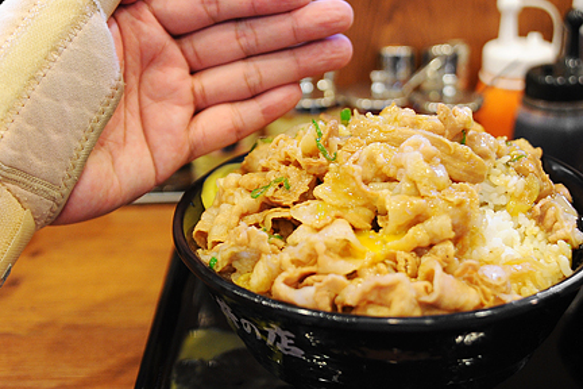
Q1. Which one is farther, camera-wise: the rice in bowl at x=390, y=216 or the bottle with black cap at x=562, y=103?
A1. the bottle with black cap

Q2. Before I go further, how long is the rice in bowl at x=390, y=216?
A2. about 18.1cm

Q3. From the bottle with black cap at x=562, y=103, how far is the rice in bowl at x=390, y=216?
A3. about 29.0cm

